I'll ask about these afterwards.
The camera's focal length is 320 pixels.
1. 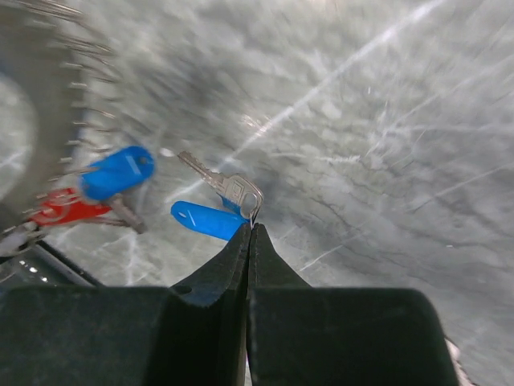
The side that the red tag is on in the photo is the left.
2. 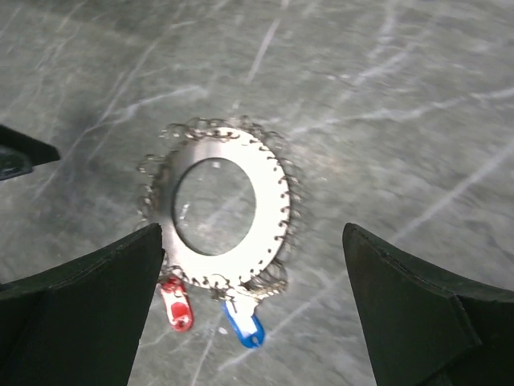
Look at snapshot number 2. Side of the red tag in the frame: left.
